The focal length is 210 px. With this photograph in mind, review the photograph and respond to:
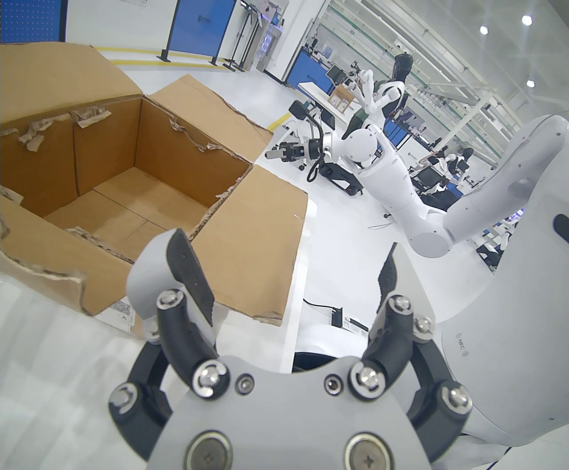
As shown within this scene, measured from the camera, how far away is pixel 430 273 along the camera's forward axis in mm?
2879

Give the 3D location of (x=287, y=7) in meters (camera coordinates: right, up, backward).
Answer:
(-0.077, 5.546, -4.822)

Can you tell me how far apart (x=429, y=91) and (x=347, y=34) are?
8.946 ft

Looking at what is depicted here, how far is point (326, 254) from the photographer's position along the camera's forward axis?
1.886 meters

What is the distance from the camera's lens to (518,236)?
0.936 ft

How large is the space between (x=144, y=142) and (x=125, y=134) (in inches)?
1.75

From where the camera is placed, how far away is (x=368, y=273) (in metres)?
1.965

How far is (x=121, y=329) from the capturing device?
259 millimetres

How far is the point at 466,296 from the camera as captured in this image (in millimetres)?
2921

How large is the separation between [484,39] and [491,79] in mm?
1092

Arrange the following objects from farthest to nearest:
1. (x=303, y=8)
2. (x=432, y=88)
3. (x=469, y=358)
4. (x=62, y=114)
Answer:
(x=432, y=88) > (x=303, y=8) > (x=469, y=358) > (x=62, y=114)

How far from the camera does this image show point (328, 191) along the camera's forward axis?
9.017 feet

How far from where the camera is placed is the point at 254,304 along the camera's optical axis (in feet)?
0.667

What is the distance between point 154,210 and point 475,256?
567.6cm

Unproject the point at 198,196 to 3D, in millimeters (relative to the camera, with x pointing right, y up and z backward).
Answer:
(-211, 88, -486)

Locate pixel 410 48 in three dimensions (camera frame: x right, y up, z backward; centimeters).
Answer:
(326.1, 505.9, -537.4)

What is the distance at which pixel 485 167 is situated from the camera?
5.387 meters

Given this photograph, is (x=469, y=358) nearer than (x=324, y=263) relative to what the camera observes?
Yes

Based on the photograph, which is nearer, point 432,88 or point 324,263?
point 324,263

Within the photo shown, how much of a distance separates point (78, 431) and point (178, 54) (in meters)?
4.307

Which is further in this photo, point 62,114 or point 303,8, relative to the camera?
point 303,8

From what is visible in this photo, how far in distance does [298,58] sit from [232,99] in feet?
12.177

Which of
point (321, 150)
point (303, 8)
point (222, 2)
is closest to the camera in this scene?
point (321, 150)
